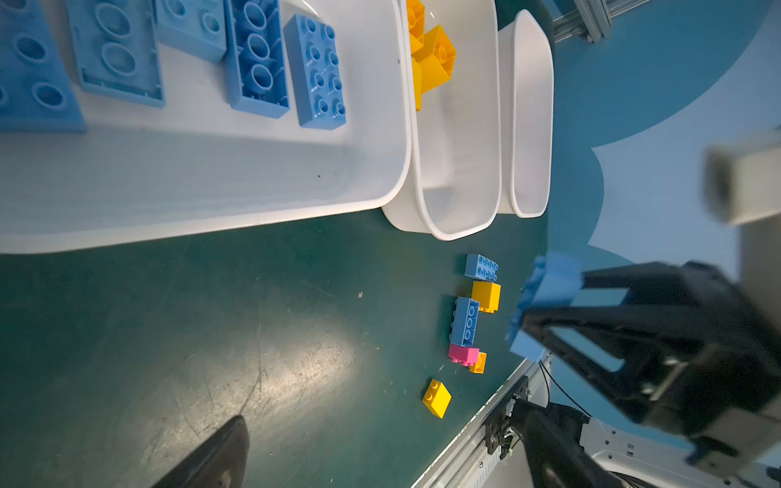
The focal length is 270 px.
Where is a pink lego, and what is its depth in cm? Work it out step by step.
Position in the image: (462, 354)
Edges: (448, 352), (478, 358)
Size in the image = √((478 − 448)² + (358 − 352)²) = 31 px
Actual size ≈ 4.3 cm
Distance from the camera = focal length × actual size ÷ size in the image = 270 × 4.3 ÷ 31 = 37.5 cm
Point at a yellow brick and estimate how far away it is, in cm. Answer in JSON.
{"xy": [486, 290], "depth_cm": 42.2}
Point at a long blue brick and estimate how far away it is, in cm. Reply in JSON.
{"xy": [112, 27], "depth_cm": 13.3}
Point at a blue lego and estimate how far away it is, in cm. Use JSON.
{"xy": [310, 38], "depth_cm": 19.5}
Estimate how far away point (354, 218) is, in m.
0.261
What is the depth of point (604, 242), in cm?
63.3
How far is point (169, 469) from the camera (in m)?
0.173
